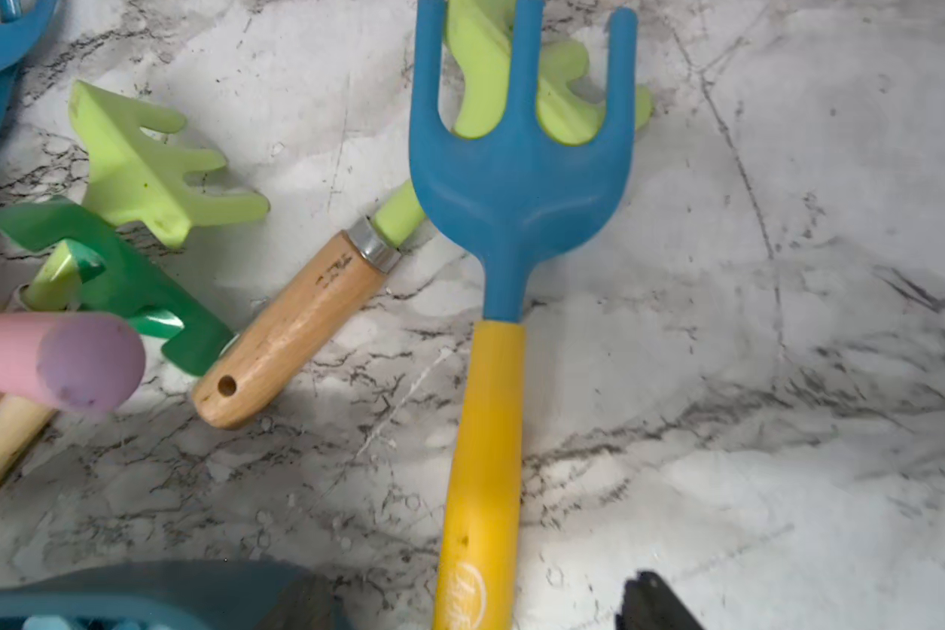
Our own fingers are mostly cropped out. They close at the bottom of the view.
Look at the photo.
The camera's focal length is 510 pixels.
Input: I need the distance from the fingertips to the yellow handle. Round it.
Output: 6 cm from the fingertips.
